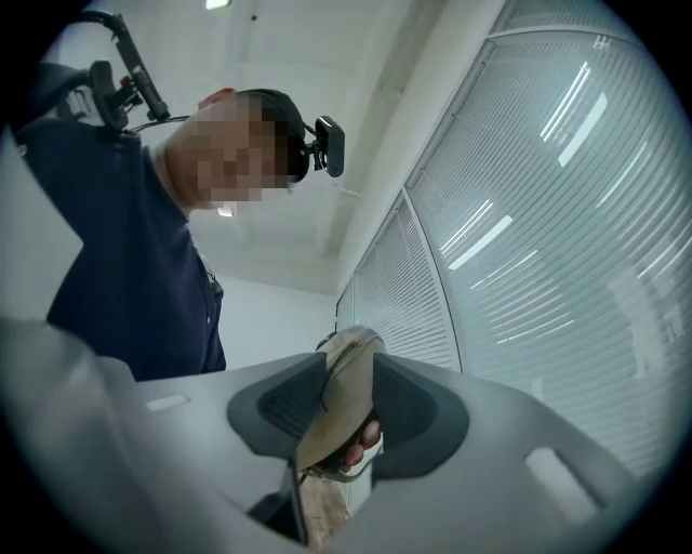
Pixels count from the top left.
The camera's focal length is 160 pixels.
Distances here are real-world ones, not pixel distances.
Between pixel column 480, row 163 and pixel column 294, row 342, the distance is 2.61 m.
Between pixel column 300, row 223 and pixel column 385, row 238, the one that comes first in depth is pixel column 385, row 238.
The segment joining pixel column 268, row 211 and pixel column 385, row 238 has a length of 2.11 m.
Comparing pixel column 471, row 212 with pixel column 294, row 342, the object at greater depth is pixel column 294, row 342.
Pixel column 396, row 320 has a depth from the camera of 0.86 m.
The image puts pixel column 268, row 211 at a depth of 2.42 m.
